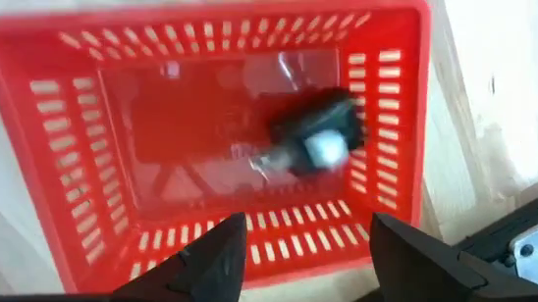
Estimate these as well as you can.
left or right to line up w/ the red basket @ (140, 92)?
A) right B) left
B
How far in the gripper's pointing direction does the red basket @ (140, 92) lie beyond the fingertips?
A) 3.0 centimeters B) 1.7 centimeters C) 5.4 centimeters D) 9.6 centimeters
D
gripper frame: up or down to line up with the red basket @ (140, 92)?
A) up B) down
A
